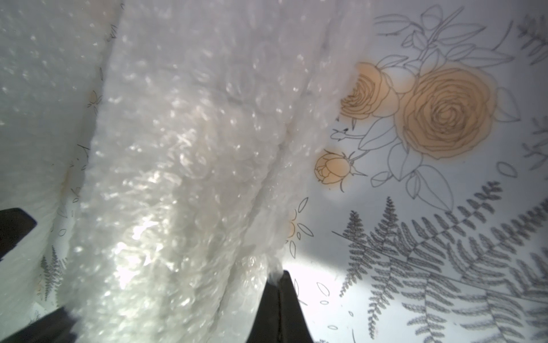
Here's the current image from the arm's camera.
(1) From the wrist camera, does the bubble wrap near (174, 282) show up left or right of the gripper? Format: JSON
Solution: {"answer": "left"}
